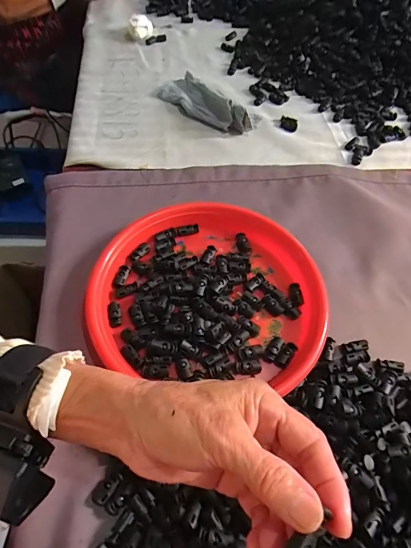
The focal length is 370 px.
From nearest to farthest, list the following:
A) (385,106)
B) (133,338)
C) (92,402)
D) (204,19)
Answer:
(92,402) → (133,338) → (385,106) → (204,19)

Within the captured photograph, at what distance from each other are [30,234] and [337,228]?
2.270ft

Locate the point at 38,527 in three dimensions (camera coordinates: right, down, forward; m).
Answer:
(-0.137, 0.209, 0.304)

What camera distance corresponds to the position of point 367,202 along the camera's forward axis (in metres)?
0.513

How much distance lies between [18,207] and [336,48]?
0.753 meters

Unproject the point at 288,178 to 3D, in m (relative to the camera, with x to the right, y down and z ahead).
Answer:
(0.121, -0.138, 0.534)

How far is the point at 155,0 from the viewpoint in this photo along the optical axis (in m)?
0.846

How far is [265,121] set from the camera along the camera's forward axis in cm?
61.4

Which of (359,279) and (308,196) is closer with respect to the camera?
(359,279)

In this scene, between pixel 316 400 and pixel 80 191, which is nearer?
pixel 316 400

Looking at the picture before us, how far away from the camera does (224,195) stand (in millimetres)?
522

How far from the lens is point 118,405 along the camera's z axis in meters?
0.209

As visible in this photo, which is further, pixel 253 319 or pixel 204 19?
pixel 204 19

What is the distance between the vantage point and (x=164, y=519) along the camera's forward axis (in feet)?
0.978

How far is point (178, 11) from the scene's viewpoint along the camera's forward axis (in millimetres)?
835

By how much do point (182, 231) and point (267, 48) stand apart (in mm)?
476

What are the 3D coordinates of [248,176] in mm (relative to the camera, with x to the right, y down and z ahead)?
(62, -143, 538)

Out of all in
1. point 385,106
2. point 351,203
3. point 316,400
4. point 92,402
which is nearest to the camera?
point 92,402

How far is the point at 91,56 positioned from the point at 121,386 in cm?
69.2

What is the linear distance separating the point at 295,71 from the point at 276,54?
6.1 cm

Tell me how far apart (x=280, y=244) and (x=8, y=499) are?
35.8 cm

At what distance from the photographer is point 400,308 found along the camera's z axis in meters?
0.433

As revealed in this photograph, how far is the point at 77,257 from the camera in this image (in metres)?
0.450
